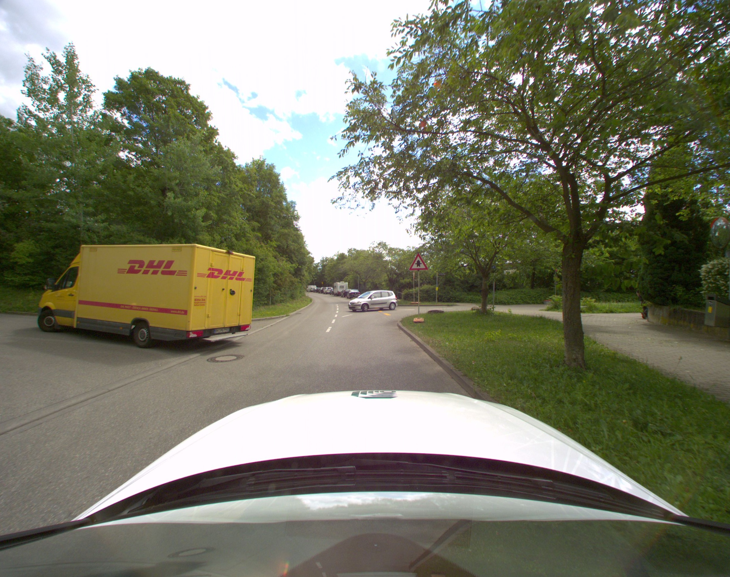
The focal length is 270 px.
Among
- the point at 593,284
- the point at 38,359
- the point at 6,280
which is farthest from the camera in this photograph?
the point at 593,284

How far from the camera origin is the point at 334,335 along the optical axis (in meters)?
9.48

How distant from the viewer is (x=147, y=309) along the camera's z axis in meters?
7.04

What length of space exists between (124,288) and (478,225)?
9514 mm

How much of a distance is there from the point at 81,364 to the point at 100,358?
1.56 feet

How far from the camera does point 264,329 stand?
1105cm

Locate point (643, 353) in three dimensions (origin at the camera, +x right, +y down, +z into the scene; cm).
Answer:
(589, 141, 588)

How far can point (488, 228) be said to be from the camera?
278 inches

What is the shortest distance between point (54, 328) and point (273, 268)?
1077 centimetres

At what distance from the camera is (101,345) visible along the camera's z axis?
7293 mm

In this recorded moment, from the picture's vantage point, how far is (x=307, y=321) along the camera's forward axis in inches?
548

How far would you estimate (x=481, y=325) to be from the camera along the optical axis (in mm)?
10340

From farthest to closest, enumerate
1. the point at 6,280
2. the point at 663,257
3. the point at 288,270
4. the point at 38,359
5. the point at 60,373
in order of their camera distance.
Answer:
the point at 288,270, the point at 6,280, the point at 663,257, the point at 38,359, the point at 60,373

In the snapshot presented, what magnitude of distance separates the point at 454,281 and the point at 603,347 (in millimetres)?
23462

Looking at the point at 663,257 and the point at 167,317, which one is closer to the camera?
the point at 167,317

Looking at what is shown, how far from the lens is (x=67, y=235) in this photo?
41.1 feet

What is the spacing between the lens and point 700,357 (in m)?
5.45

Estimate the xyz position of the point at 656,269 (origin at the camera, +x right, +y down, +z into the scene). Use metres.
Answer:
(11.01, -0.65, 10.49)

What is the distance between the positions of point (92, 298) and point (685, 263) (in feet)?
65.9

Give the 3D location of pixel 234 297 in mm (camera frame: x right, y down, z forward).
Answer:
(-3773, 300, 7588)

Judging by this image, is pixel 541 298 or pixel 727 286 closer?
pixel 727 286

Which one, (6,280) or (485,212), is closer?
(485,212)

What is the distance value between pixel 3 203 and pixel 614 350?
71.9 feet
